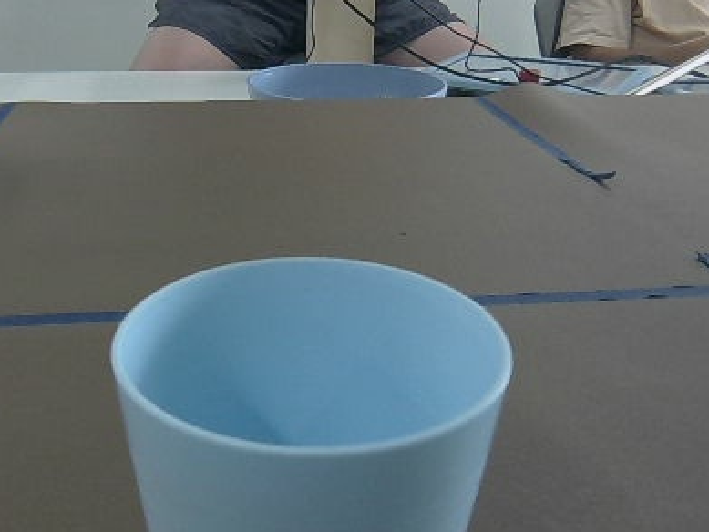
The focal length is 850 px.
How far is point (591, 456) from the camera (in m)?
0.272
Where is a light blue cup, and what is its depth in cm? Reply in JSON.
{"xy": [310, 399], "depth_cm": 20.7}
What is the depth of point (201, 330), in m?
0.192
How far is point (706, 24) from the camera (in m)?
1.632
